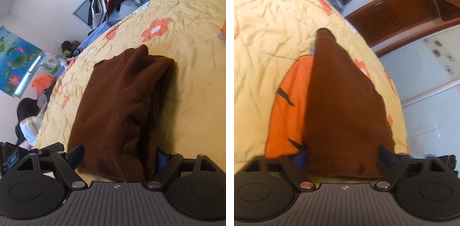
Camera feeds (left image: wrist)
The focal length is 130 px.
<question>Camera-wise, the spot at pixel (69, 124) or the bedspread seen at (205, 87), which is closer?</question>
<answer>bedspread seen at (205, 87)</answer>
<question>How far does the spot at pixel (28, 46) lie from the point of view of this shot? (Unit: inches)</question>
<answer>79.3</answer>
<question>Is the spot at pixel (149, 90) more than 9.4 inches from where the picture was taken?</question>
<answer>No.</answer>
